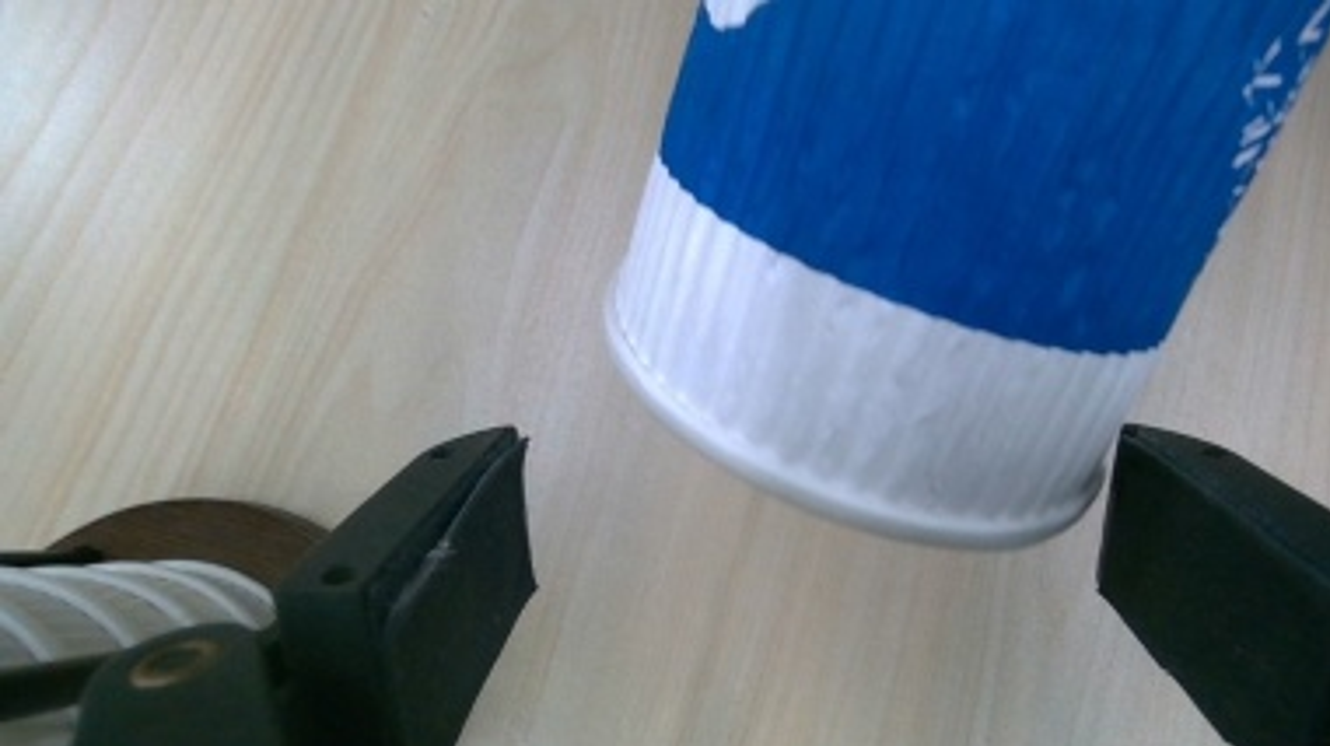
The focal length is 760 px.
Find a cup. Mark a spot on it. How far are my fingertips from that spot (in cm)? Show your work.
Where the fingertips would meet: pixel (807, 471), depth ≈ 11.4 cm
Cup: pixel (950, 173), depth ≈ 6.8 cm
Forward = object depth − fingertip depth = 6.8 − 11.4 = -4.6 cm
Right of the fingertips ≈ 0.9 cm
Down from the fingertips ≈ -3.0 cm
Straight-line distance = √(forward² + right² + down²) = √((-4.6)² + 0.9² + (-3.0)²) = 5.6 cm
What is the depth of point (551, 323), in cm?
20.2
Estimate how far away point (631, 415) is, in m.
0.20
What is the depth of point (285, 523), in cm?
18.0
